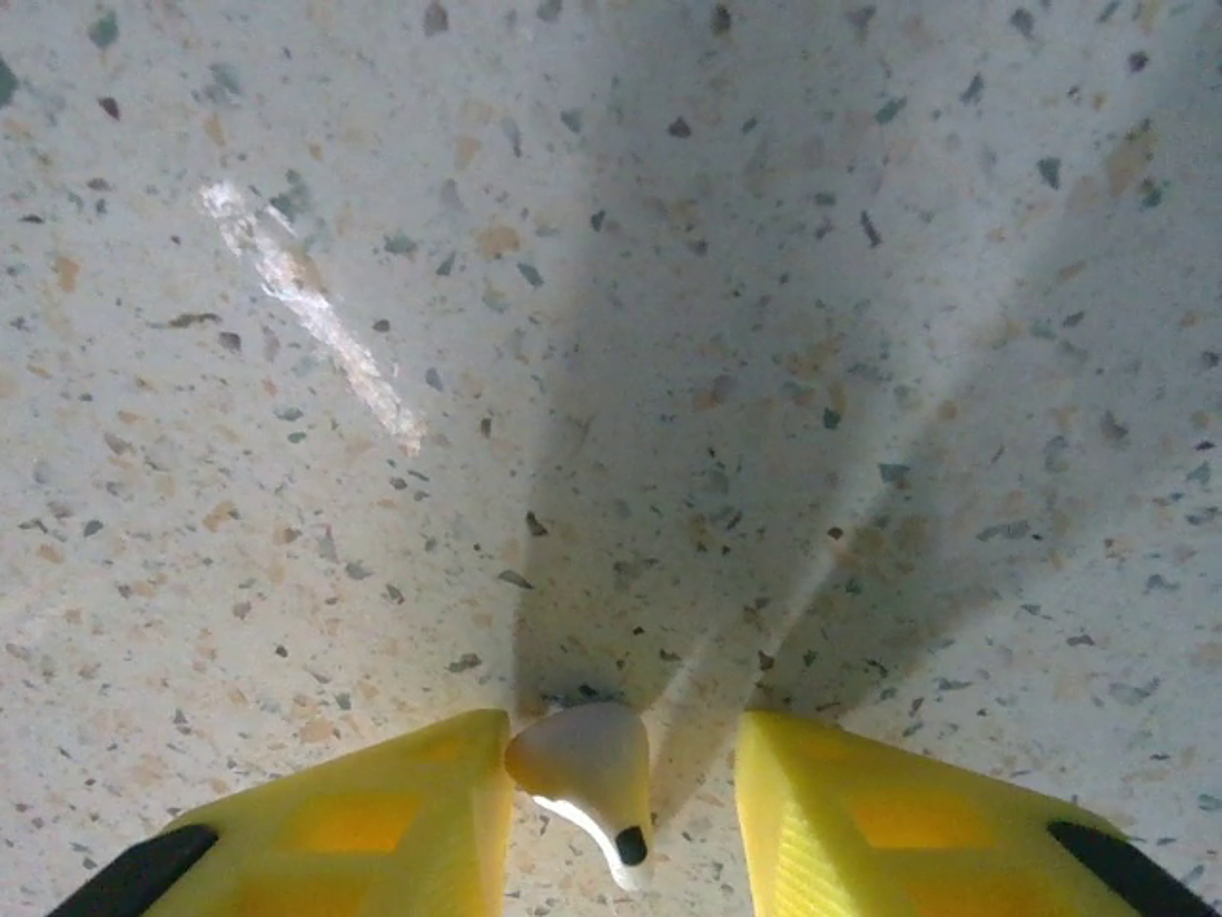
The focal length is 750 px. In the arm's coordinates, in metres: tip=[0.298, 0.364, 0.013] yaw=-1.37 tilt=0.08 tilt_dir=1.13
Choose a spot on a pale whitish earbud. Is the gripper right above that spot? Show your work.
Pale whitish earbud: pixel (583, 761)
Going straight down, the gripper lands at: (624, 744)
Error right in the image ≈ -0.004 m
Error up in the image ≈ 0.007 m (measured in the arm's xy plane; from this camera angle, the point appears below the landing spot)
Image right, in the arm's axes = (cos(yaw), sin(yaw)) = (cos(-1.37), sin(-1.37)) = (0.199, -0.980)
Image up, in the arm's axes = (-sin(yaw), cos(yaw)) = (0.980, 0.199)
Move = error right × image right + error up × image up = -0.004 × (0.199, -0.980) + 0.007 × (0.980, 0.199) = (0.006, 0.005) m
Target = tip + move = (0.298, 0.364) + (0.006, 0.005) = (0.304, 0.369) m
Distance to move = √(0.006² + 0.005²) = 0.008 m
Lined up (within 0.02 m)? 0.008 < 0.02, so yes
